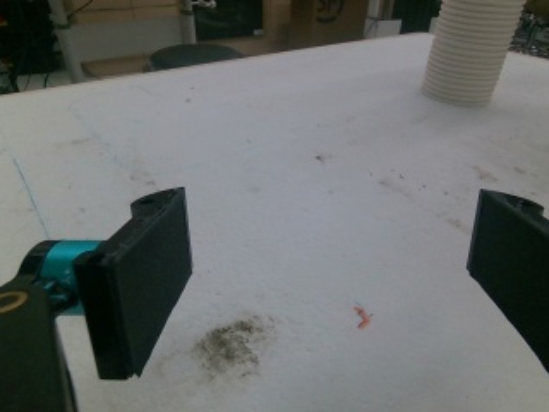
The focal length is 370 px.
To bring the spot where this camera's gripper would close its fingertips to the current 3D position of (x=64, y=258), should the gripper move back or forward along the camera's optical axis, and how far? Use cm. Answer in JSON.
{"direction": "back", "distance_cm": 3.2}

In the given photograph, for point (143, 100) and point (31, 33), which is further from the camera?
point (31, 33)

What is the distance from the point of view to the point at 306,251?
7.37 inches

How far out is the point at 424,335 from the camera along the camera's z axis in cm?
14.7

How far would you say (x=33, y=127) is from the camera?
298mm

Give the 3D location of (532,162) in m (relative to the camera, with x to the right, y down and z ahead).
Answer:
(0.196, -0.033, 0.270)

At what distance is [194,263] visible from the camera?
0.180 meters

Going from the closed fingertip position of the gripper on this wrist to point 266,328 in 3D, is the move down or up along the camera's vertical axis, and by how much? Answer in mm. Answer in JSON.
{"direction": "down", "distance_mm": 42}

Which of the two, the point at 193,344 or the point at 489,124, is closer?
the point at 193,344

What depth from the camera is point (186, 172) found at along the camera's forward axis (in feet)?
0.811

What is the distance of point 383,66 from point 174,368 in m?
0.455

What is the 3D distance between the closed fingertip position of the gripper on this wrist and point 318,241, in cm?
8.2

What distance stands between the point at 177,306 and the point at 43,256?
84 millimetres

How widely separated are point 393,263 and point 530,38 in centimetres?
375.7

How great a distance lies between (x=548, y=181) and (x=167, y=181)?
0.260m

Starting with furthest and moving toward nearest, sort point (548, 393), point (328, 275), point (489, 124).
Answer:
point (489, 124) > point (328, 275) > point (548, 393)

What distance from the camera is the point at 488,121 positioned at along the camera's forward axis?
334mm

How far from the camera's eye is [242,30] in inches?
104.44

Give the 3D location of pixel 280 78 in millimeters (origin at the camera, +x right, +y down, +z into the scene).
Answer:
(7, -144, 420)

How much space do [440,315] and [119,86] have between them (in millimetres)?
360

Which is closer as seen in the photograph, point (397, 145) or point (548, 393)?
point (548, 393)

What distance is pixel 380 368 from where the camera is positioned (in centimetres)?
13.6

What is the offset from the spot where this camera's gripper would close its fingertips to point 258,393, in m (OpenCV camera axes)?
(-0.022, 0.057, 0.016)

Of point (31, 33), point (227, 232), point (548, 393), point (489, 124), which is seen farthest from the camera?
point (31, 33)

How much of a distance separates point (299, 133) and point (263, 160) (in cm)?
5.4

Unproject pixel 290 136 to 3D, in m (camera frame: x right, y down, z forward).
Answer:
(0.013, -0.055, 0.296)

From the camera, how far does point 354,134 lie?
0.301 m
